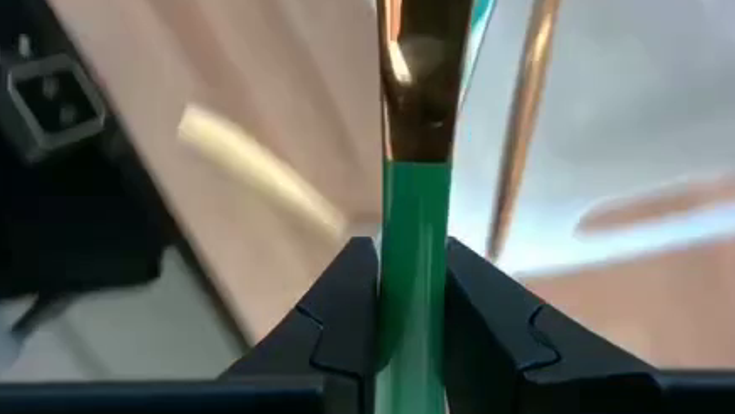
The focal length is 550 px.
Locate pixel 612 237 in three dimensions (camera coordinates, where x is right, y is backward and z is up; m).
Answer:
(0.080, -0.180, -0.010)

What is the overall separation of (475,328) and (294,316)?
0.082 feet

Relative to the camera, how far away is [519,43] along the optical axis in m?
0.229

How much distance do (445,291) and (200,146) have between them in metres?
0.243

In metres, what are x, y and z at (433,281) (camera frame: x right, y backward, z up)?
(0.010, -0.083, -0.011)

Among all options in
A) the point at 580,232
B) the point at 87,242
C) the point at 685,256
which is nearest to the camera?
the point at 580,232

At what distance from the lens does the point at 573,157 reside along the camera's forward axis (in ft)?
0.790

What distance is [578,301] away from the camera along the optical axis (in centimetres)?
27.2

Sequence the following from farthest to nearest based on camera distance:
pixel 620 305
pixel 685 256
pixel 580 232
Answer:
pixel 620 305, pixel 685 256, pixel 580 232

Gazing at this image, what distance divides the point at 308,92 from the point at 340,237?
81mm

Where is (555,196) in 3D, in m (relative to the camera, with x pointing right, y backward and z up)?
(0.085, -0.251, 0.005)

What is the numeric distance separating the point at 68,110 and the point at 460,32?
0.294m

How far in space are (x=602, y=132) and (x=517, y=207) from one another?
5.0cm

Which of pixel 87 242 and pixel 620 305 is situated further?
pixel 87 242

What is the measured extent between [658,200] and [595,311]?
4.06 inches

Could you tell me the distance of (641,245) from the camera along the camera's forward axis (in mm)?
174

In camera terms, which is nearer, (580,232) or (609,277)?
(580,232)

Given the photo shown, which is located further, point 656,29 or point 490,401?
point 656,29

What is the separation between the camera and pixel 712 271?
0.243 m

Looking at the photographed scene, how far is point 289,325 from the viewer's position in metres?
0.071

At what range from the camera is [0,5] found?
0.319m

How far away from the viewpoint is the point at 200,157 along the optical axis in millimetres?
324

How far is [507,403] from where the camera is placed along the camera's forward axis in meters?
0.068
